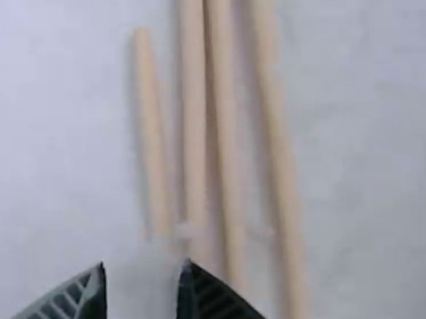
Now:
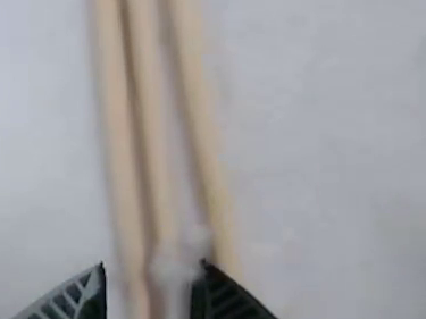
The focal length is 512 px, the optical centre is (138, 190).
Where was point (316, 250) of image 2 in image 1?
[367, 191]
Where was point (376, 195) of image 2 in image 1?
out of view
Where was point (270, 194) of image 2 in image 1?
[323, 133]
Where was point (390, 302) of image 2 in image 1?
out of view
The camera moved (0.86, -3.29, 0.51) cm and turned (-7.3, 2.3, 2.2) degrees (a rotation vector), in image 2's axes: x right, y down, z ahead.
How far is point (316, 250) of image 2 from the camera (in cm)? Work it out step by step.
Same point in image 1: (367, 191)
Lens distortion: small
Corrected for the turn = (367, 191) rotated by (7.3, -2.3, -2.2) degrees = (343, 118)
Shift in y = 118 - 250 = -132 px
Pixels from centre = 118 - 190 = -72 px
Depth = (focal length · move down - pixels from centre · move ahead) / shift = (512 · (-3.29) - (-72) · 0.51) / (-132) = (-1684.48 - (-36.72)) / (-132) = -1647.76 / (-132) = 12.5 cm
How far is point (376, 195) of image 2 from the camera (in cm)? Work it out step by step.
Same point in image 1: out of view, so can't triangulate
Estimated depth ≈ 12.0 cm
